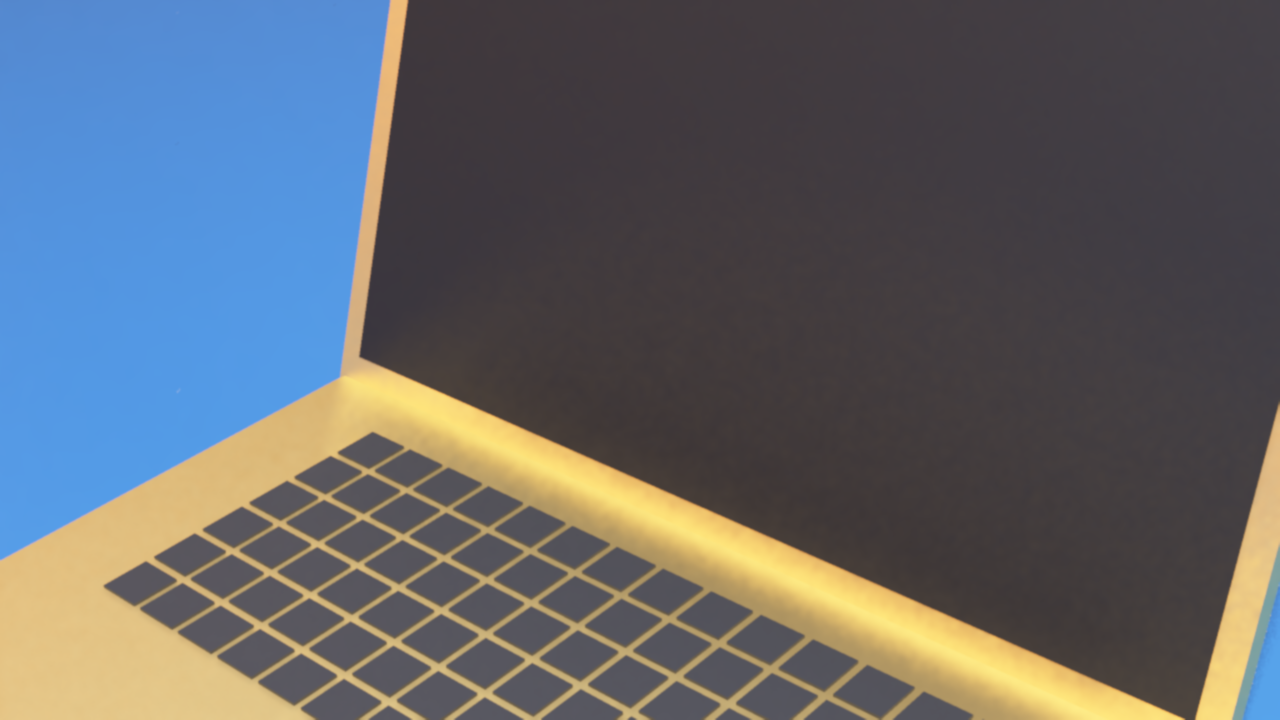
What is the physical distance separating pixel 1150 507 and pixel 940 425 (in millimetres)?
65

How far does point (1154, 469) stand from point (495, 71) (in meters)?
0.260

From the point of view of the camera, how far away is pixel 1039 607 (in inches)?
20.76

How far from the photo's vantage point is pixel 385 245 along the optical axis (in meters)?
0.683

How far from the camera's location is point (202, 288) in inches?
31.47

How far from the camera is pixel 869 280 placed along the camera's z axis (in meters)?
0.553

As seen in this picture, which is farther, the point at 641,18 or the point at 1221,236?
the point at 641,18

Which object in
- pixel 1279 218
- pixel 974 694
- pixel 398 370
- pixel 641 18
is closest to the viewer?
pixel 1279 218

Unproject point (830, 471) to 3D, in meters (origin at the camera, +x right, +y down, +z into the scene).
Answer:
(0.056, 0.033, 0.568)

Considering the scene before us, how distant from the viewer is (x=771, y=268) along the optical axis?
57.5 cm

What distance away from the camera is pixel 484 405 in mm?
659

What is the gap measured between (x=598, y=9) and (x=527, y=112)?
4.5cm

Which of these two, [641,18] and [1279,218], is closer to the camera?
[1279,218]

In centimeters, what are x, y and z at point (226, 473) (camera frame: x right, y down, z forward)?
(-13.9, 3.8, 65.1)

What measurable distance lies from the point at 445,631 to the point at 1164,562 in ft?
0.674

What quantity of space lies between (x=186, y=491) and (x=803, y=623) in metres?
0.217

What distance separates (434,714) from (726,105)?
19.9 centimetres

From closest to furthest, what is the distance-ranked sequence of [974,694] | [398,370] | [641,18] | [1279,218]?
1. [1279,218]
2. [974,694]
3. [641,18]
4. [398,370]

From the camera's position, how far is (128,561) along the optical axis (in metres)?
0.609

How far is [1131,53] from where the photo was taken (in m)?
0.496

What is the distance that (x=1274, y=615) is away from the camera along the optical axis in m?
0.571

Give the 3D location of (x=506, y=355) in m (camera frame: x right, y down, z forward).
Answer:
(-0.045, -0.002, 0.650)

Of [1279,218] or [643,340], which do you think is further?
[643,340]
